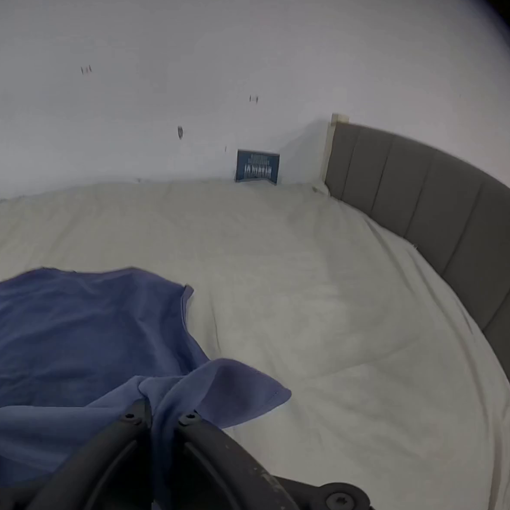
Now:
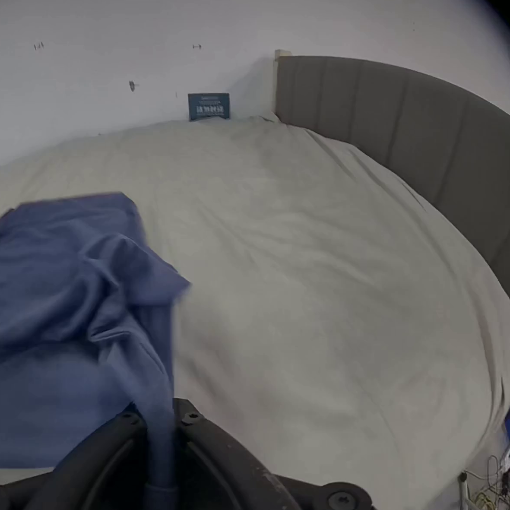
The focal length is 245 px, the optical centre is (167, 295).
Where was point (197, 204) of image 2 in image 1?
[264, 347]
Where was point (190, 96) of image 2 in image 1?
[240, 153]
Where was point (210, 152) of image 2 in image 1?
[271, 247]
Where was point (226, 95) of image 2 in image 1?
[277, 156]
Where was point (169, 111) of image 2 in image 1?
[215, 166]
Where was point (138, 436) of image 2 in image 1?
on the gripper
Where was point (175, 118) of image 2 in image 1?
[220, 176]
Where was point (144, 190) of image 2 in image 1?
[200, 306]
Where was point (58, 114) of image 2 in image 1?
[97, 150]
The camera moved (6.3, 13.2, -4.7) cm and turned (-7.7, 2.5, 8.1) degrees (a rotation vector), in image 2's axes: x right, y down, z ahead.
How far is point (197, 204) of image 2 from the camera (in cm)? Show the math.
Same point in image 1: (264, 347)
Lens distortion: too large to triangulate
Depth ≈ 31.8 cm
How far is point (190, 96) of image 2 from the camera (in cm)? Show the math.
Same point in image 1: (240, 153)
Lens distortion: too large to triangulate
Depth ≈ 79.7 cm
